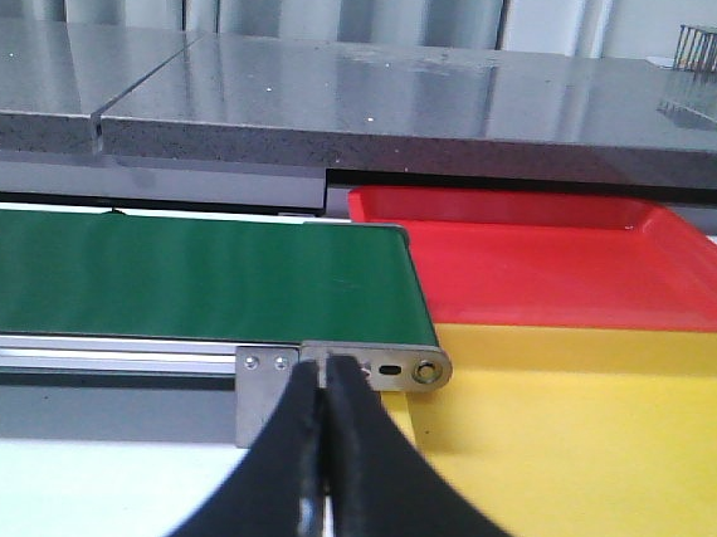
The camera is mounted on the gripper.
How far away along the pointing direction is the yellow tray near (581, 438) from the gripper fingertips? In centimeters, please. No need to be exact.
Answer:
20
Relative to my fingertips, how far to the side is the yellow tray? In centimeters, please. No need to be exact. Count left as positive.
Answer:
-15
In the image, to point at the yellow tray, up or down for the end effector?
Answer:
down
